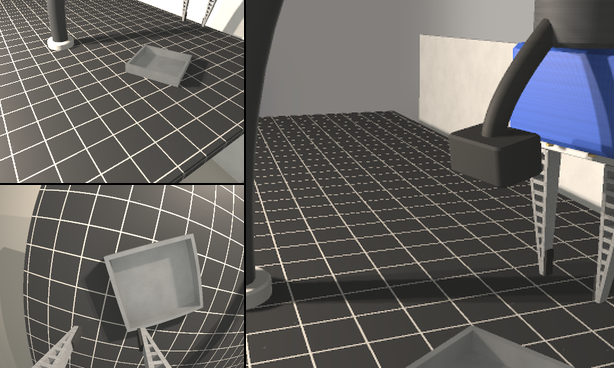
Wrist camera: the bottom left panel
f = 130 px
What's the distance between the spot at pixel [125, 231] and the tray at [156, 281], in meters?
Answer: 0.104 m
What's the distance between the spot at pixel [176, 280] and the spot at pixel [99, 204], in meters?
Answer: 0.197 m
What's the distance between the spot at pixel [101, 274] and the spot at pixel [138, 237], in meters?
Answer: 0.092 m
What's the distance between the spot at pixel [60, 238] and the spot at pixel [217, 281], in meters?
Answer: 0.333 m
Let me know the depth of the tray at [156, 281]. Use meters.
Answer: 0.238 m
